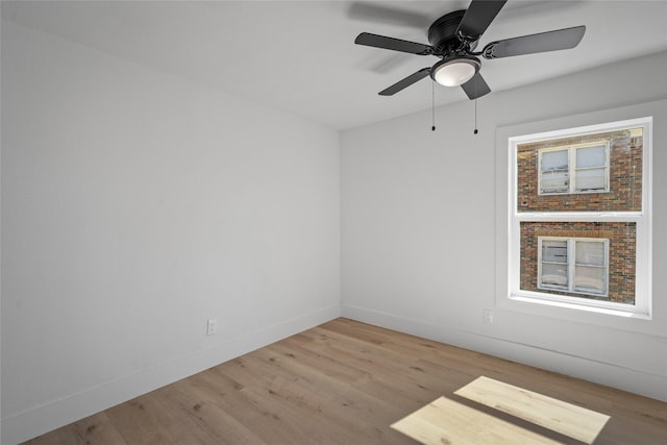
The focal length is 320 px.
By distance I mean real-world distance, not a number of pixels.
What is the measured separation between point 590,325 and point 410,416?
166 cm

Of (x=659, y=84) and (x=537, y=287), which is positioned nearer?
(x=659, y=84)

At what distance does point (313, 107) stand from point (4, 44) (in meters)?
2.28

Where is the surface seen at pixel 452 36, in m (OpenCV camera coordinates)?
(0.68, -1.06, 1.81)

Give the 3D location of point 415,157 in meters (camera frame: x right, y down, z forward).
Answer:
(0.91, -0.72, 3.51)

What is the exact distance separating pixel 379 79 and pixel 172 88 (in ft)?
5.60

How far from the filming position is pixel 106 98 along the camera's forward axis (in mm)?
2211

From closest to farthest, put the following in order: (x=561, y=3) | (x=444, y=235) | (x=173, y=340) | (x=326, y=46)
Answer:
(x=561, y=3) → (x=326, y=46) → (x=173, y=340) → (x=444, y=235)

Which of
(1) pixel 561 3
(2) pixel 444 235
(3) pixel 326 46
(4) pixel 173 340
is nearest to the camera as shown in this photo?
(1) pixel 561 3

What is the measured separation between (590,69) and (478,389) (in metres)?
2.65

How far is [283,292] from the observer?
3465 mm

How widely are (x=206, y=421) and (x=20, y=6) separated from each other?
104 inches

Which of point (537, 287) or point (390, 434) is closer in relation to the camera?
point (390, 434)

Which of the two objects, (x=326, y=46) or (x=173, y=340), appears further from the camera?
(x=173, y=340)

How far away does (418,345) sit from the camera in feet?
10.6

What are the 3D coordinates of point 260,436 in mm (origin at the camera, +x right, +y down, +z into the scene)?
(-445, 1295, 1911)

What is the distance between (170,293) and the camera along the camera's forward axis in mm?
2531

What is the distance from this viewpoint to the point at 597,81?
2475 mm

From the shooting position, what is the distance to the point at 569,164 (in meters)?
2.73

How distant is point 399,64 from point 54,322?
2.94m

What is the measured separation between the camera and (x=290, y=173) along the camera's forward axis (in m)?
3.54

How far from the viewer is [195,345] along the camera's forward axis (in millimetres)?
2688

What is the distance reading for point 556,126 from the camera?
263 cm
